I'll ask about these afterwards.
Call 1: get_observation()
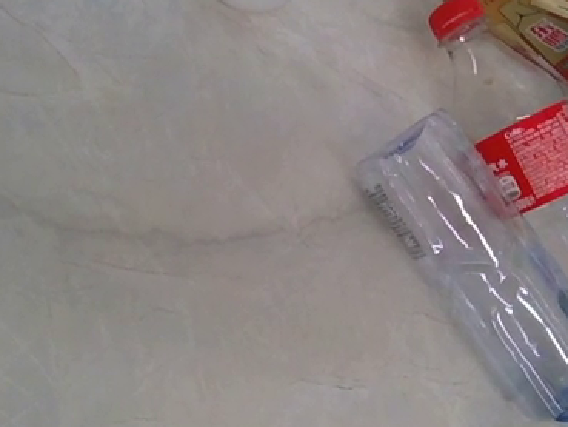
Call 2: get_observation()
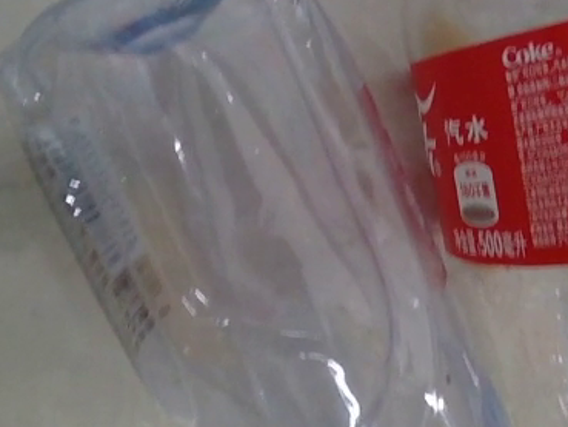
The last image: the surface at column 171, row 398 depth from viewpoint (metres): 0.127
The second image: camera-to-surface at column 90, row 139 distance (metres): 0.117
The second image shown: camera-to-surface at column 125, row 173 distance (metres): 0.120
